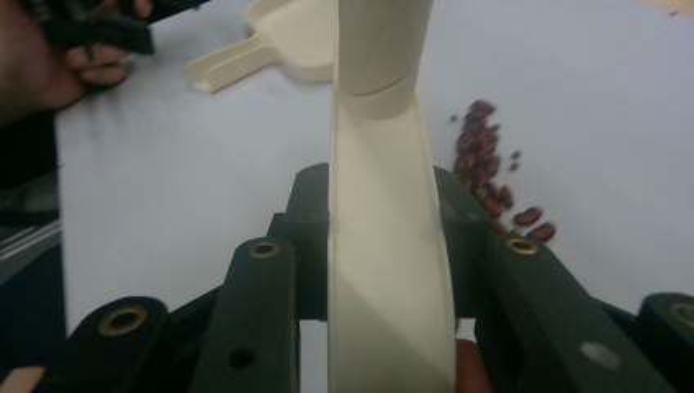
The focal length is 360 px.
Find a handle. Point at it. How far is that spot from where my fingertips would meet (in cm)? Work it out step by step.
Where the fingertips would meet: pixel (374, 217), depth ≈ 11.2 cm
Handle: pixel (215, 69), depth ≈ 31.8 cm
Forward = object depth − fingertip depth = 31.8 − 11.2 = 20.6 cm
Right of the fingertips ≈ -12.7 cm
Down from the fingertips ≈ -12.0 cm
Straight-line distance = √(forward² + right² + down²) = √(20.6² + (-12.7)² + (-12.0)²) = 27.0 cm
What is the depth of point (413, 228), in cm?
8.0
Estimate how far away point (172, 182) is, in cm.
26.9
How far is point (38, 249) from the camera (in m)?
1.125
